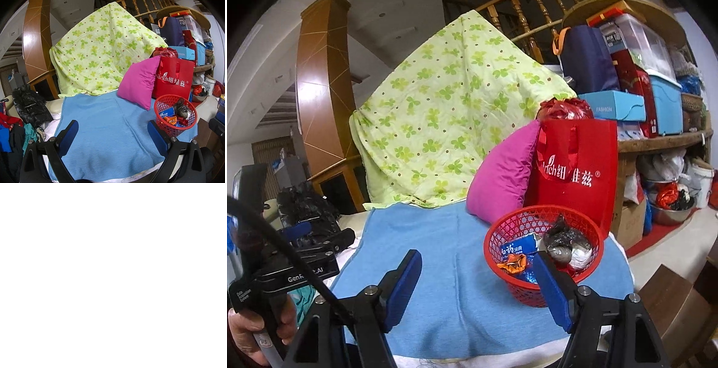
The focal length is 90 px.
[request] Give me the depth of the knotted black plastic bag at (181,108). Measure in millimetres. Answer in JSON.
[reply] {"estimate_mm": 301}
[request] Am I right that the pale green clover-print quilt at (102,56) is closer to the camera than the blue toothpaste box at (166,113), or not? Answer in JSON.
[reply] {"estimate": false}
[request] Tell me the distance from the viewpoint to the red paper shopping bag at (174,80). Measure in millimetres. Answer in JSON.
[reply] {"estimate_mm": 446}
